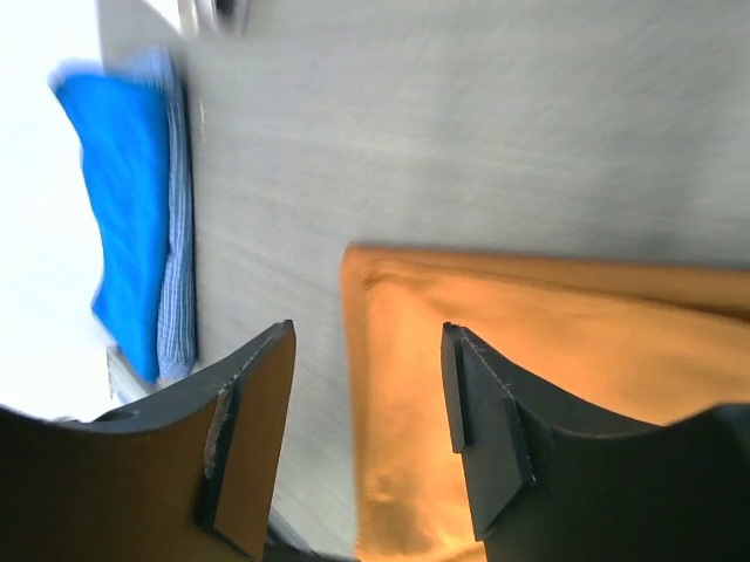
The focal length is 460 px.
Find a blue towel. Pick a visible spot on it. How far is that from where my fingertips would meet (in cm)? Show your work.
Where the fingertips would meet: pixel (368, 335), depth: about 14.9 cm
Blue towel: pixel (115, 114), depth: about 38.9 cm
Forward = object depth - fingertip depth = 38.9 - 14.9 = 24.0 cm
Right of the fingertips: about -22.1 cm
Down from the fingertips: about -16.0 cm
Total distance = sqrt(forward^2 + right^2 + down^2) = sqrt(24.0^2 + (-22.1)^2 + (-16.0)^2) = 36.3 cm
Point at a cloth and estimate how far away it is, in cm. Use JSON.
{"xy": [647, 342], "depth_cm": 17.4}
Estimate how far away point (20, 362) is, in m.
0.63
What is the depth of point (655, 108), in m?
0.16
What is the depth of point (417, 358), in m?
0.26
